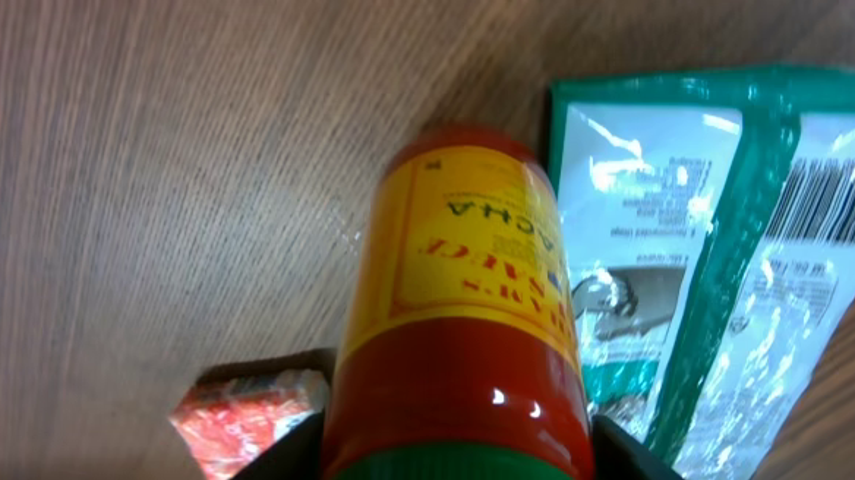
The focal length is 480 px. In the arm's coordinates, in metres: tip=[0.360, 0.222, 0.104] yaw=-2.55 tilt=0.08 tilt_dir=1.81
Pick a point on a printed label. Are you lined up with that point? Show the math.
Printed label: at (461, 253)
Going straight down, the gripper lands at: (469, 212)
Gap right in the picture ≈ 0.000 m
Gap up in the picture ≈ 0.030 m, after correcting for the viewing angle (in raw pixels, the point is below the landing spot)
Picture right, in the arm's axes = (cos(yaw), sin(yaw)) = (cos(-2.55), sin(-2.55)) = (-0.830, -0.558)
Picture up, in the arm's axes = (-sin(yaw), cos(yaw)) = (0.558, -0.830)
Move = gap right × picture right + gap up × picture up = 0.000 × (-0.830, -0.558) + 0.030 × (0.558, -0.830) = (0.017, -0.025) m
New position = tip + move = (0.360, 0.222) + (0.017, -0.025) = (0.377, 0.197) m
Distance to move = √(0.017² + (-0.025)²) = 0.030 m
Lined up (within 0.02 m)? 0.030 ≥ 0.02, so no
